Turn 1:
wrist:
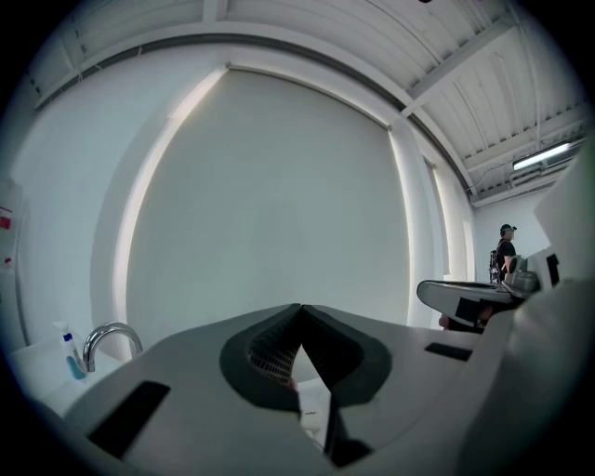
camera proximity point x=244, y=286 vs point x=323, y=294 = point x=244, y=286
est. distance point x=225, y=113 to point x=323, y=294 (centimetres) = 96
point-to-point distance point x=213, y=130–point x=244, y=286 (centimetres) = 68
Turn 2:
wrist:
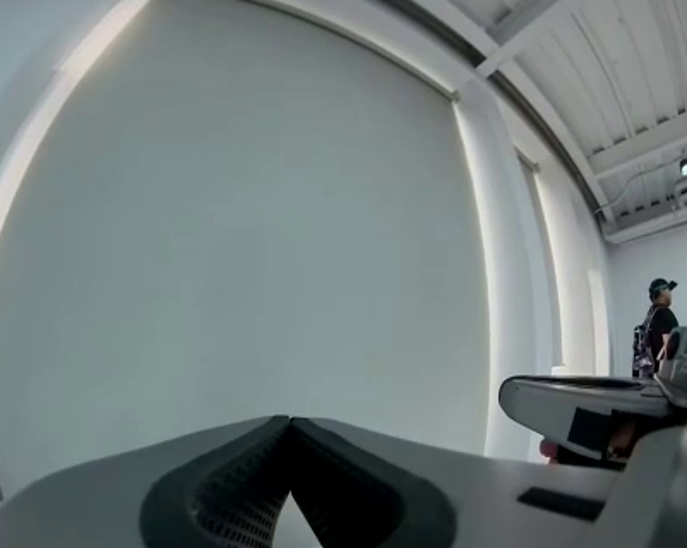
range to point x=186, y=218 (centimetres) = 45
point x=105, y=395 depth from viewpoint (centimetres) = 30
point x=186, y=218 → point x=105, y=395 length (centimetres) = 37
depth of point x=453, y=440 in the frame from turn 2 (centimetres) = 76
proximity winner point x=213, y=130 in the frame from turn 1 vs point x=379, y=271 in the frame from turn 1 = point x=213, y=130 in the frame from turn 1
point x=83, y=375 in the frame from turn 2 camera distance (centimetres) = 29
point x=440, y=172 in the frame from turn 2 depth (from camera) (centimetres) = 100
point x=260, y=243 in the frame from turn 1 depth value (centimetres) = 49
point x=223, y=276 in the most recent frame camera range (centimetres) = 47
